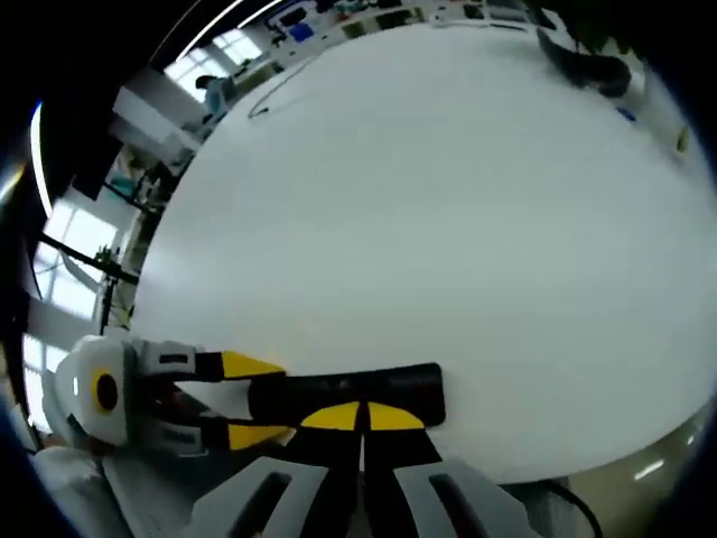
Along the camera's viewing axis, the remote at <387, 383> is 12.5 centimeters out.
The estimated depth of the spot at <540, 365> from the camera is 10.6 centimeters.
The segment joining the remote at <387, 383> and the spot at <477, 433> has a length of 6.5 centimeters.
